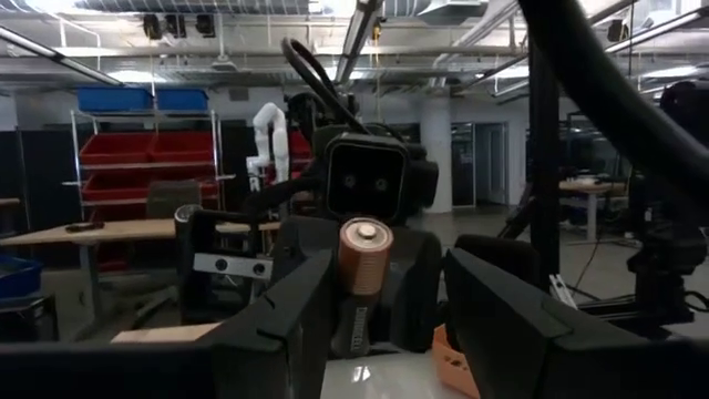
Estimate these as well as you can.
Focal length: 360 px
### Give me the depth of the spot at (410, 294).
0.5 feet.

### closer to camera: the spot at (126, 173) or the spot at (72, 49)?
The spot at (126, 173).

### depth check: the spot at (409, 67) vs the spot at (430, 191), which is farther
The spot at (409, 67).

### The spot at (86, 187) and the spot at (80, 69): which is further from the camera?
The spot at (80, 69).

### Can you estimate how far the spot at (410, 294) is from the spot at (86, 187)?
13.6 feet.

